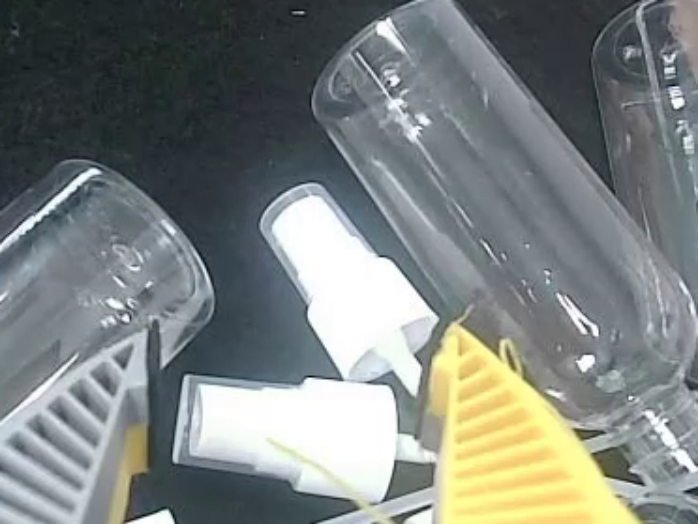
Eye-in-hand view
Distance from camera: which is greater, the surface at (254, 406) or the surface at (492, 502)?
The surface at (254, 406) is farther.
If I'm looking through this camera, how far away is the surface at (543, 487)?
Close to 104 mm.
Let me know the depth of the surface at (237, 515).
Estimated at 182 mm.
What's the z-distance of the surface at (130, 27) from the camera?
Roughly 224 mm.
depth of the surface at (458, 367)
It's about 135 mm away.
is the camera less than 120 mm away from the surface at (661, 96)
(yes/no)
No
Estimate the true distance between the surface at (130, 27) and the surface at (543, 487).
Around 170 mm, point to point.
what's the real distance the surface at (492, 502) to the surface at (458, 367)
About 35 mm.
